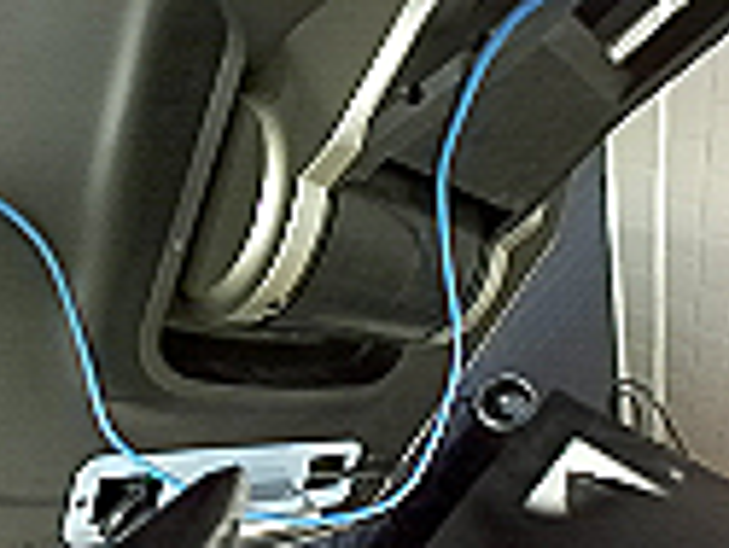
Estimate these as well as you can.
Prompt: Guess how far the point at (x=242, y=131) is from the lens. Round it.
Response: 25 centimetres

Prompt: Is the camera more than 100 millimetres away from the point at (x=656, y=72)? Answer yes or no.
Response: yes

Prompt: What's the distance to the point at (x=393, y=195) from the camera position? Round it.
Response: 26 centimetres

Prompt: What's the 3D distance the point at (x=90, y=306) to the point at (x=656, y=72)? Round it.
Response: 30 centimetres

